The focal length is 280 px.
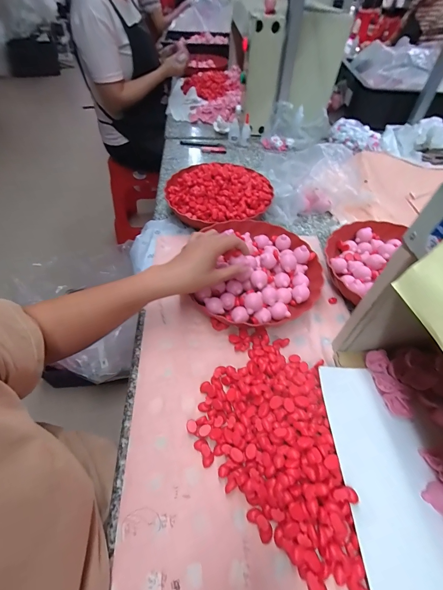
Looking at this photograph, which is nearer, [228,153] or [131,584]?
[131,584]

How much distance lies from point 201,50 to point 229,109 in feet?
2.053

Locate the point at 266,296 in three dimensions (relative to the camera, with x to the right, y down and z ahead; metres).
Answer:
(0.074, 0.003, 0.449)

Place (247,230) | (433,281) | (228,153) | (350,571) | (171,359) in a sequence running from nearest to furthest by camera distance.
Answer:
(433,281), (350,571), (171,359), (247,230), (228,153)

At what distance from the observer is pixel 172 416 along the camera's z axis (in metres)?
0.365

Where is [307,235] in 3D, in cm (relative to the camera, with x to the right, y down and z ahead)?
(19.0, -13.1, 60.7)

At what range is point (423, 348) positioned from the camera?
1.258 feet

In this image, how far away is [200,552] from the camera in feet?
0.932

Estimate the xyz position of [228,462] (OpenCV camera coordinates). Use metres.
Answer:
(0.008, 0.196, 0.323)

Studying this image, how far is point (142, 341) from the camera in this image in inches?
17.03

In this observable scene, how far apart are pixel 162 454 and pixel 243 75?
93.7cm

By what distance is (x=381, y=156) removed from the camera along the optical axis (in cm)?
76.4

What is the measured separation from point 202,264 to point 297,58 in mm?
772

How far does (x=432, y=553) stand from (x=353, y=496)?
0.287ft

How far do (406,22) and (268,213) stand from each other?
5.558 feet

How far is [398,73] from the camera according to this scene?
0.879m

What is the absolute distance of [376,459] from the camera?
13.26 inches

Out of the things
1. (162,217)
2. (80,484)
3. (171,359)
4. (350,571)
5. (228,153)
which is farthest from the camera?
(228,153)

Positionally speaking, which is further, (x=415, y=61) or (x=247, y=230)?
(x=415, y=61)

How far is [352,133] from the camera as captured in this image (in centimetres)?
80.9

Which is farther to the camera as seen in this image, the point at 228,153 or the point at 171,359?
the point at 228,153

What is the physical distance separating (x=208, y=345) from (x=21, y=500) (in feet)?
0.914

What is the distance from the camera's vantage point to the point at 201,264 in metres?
0.386
